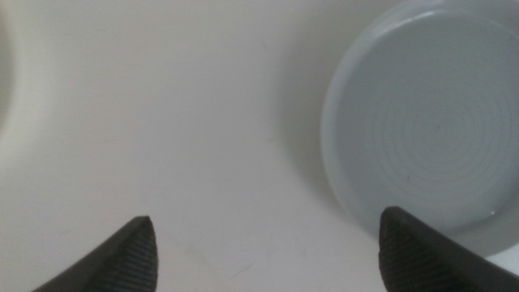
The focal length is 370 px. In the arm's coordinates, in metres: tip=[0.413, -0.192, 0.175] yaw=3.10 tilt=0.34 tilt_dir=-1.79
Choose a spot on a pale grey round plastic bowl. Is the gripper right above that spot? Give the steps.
Pale grey round plastic bowl: at (420, 125)
Going straight down, the gripper lands at: (256, 179)
Offset right in the picture ≈ 0.114 m
Offset up in the picture ≈ 0.033 m
Picture right, in the arm's axes = (cos(yaw), sin(yaw)) = (cos(3.10), sin(3.10)) = (-0.999, 0.042)
Picture up, in the arm's axes = (-sin(yaw), cos(yaw)) = (-0.042, -0.999)
Move = offset right × picture right + offset up × picture up = 0.114 × (-0.999, 0.042) + 0.033 × (-0.042, -0.999) = (-0.115, -0.028) m
Goal = tip + move = (0.413, -0.192) + (-0.115, -0.028) = (0.298, -0.220) m
Distance to move = √((-0.115)² + (-0.028)²) = 0.118 m
Lined up (within 0.02 m)? 0.118 ≥ 0.02, so no
